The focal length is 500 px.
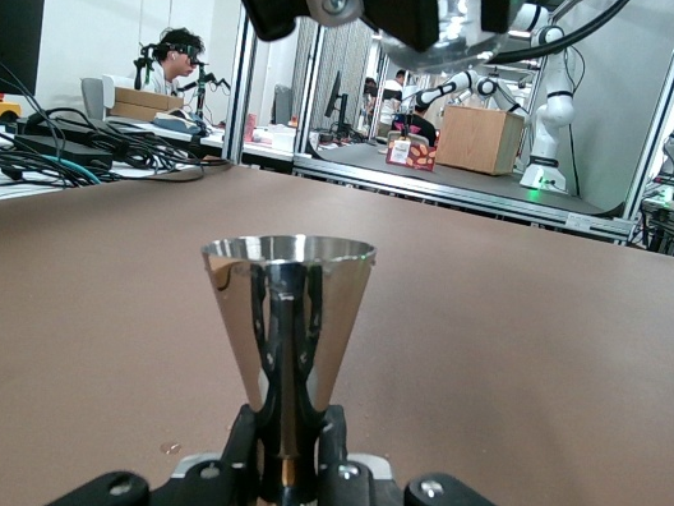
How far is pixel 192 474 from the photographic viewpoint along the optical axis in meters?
0.116

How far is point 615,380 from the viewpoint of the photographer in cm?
41.5

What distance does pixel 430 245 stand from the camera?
0.777 meters

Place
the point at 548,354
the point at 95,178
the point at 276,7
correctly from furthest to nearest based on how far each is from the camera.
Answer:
the point at 95,178 → the point at 548,354 → the point at 276,7

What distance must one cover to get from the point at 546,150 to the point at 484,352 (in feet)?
6.976

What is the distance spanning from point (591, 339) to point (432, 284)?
0.172 m

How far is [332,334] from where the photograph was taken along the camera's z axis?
120mm

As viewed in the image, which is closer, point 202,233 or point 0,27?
point 202,233

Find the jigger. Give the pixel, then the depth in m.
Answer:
(287, 318), 0.114 m

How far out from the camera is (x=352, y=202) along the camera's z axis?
3.399ft

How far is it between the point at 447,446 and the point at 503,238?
2.409 ft

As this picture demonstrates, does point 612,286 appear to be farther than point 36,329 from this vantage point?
Yes

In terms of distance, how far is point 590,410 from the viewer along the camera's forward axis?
35.6 cm

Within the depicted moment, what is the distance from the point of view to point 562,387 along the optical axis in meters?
0.383

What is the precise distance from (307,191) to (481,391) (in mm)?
778

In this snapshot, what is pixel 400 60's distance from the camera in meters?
0.259

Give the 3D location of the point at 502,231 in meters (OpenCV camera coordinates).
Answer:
(0.344, -0.044, 1.039)

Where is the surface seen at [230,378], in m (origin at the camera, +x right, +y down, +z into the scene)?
(-0.067, 0.078, 0.308)
